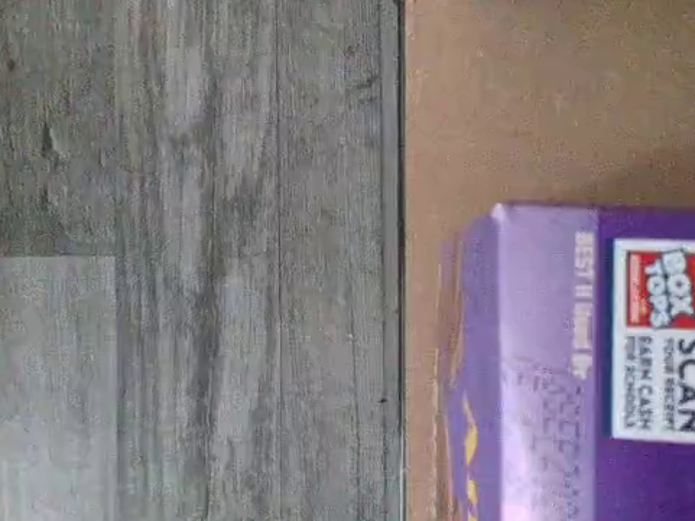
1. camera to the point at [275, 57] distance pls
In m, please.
I'd say 0.399 m.
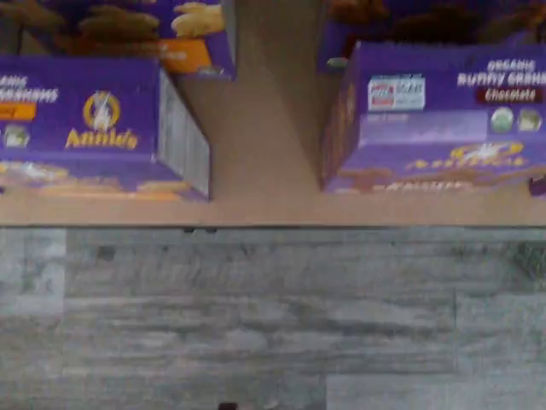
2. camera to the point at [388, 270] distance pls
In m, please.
I'd say 0.497 m.
